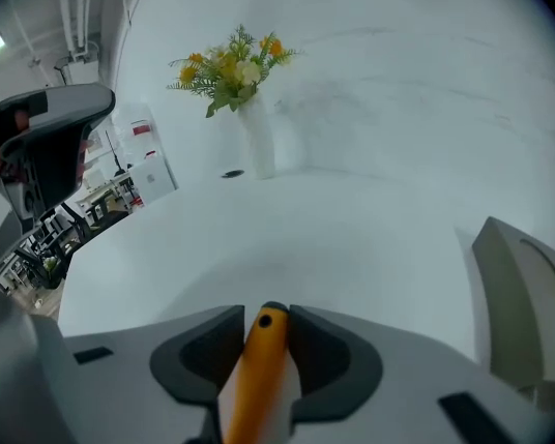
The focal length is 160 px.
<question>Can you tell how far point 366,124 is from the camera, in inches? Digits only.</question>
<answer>10.5</answer>
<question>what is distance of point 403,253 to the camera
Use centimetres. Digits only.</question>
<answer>14.4</answer>
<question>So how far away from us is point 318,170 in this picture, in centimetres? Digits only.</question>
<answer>37.2</answer>
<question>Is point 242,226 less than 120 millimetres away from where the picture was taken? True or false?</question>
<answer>False</answer>
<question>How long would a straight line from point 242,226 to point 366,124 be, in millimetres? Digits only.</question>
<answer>306</answer>
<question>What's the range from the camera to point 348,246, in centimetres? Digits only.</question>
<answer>16.3</answer>
